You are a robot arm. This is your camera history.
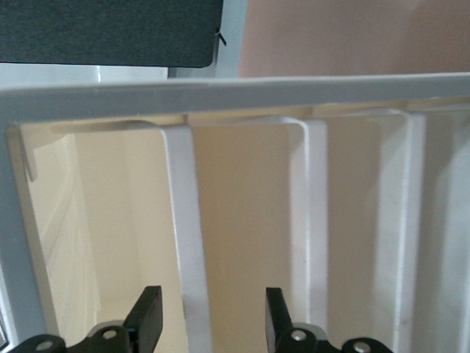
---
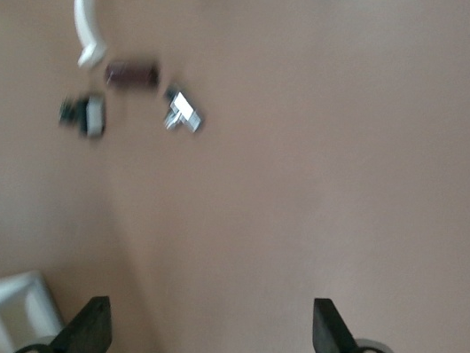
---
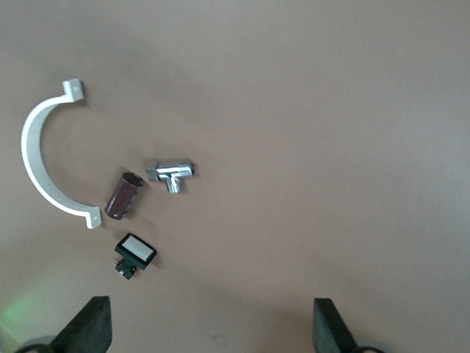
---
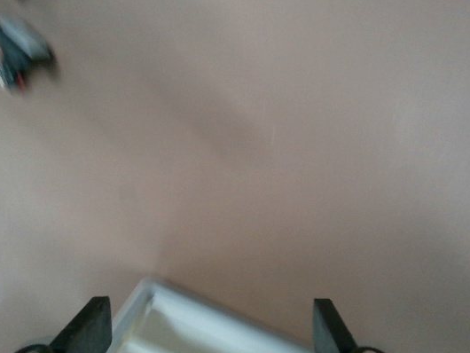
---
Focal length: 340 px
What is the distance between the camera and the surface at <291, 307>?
roughly 0.379m
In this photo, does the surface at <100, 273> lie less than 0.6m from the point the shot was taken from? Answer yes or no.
yes
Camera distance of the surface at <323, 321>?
roughly 0.130m
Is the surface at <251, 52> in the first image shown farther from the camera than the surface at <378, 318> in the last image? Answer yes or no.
yes
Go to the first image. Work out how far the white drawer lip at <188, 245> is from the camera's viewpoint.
roughly 0.147m
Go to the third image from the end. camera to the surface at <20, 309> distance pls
roughly 0.527m
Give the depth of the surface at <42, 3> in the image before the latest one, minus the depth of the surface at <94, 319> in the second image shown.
0.290m
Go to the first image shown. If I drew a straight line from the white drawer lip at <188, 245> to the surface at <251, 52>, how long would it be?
roughly 0.488m
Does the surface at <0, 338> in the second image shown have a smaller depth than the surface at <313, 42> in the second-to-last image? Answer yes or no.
no
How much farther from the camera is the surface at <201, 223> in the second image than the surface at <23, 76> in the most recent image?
0.102m
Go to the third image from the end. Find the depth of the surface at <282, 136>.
roughly 0.417m
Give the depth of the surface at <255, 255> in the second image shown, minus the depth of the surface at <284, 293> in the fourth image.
0.081m
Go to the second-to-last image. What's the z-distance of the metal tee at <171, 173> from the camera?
roughly 0.434m
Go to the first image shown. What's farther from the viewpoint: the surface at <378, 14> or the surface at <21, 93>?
the surface at <378, 14>
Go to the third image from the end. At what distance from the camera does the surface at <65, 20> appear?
roughly 0.452m
